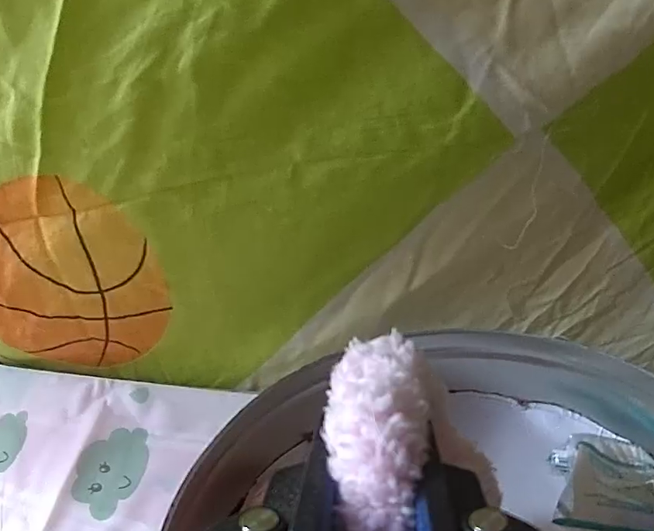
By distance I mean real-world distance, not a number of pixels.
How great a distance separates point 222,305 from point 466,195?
0.14m

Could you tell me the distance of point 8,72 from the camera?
17.6cm

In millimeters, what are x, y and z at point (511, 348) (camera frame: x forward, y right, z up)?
(250, 103, -46)

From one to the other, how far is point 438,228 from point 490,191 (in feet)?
0.11

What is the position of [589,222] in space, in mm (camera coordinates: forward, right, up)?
(241, 149, 27)

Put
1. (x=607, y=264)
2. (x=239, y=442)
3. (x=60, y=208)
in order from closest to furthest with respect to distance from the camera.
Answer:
(x=239, y=442) < (x=60, y=208) < (x=607, y=264)

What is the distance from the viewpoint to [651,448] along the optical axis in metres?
0.21

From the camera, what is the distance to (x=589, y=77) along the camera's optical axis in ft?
0.61

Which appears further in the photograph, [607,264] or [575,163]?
[607,264]

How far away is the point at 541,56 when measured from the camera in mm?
181

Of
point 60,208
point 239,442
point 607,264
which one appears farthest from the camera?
point 607,264

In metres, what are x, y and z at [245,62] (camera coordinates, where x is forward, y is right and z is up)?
(0.182, -0.035, 0.084)

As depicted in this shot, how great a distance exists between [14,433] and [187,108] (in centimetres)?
23.5

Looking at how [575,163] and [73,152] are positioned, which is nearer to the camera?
[73,152]

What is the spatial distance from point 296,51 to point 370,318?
6.15 inches

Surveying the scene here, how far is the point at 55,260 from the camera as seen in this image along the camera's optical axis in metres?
0.23

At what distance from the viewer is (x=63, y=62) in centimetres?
17.6

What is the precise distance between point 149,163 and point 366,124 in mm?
99

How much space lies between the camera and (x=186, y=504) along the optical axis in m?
0.15

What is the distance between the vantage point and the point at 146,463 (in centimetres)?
24.1

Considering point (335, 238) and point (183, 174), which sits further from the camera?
point (335, 238)

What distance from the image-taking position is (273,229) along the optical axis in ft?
0.75

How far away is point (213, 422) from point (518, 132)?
234 mm
